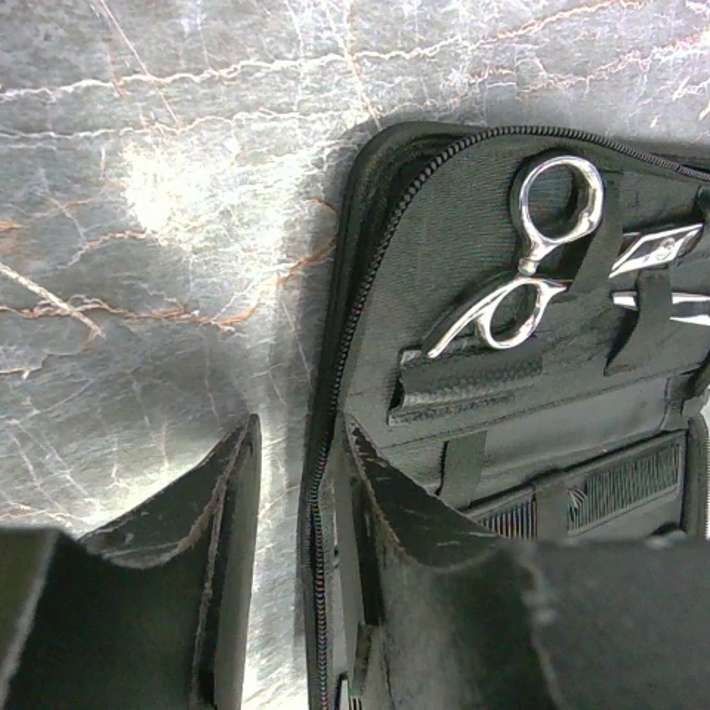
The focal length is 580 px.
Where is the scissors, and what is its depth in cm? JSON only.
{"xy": [651, 250], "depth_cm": 18.9}
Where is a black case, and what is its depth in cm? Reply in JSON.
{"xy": [568, 435], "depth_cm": 22.4}
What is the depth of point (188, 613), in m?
0.062
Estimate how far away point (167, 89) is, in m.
0.107
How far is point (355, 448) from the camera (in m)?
0.117
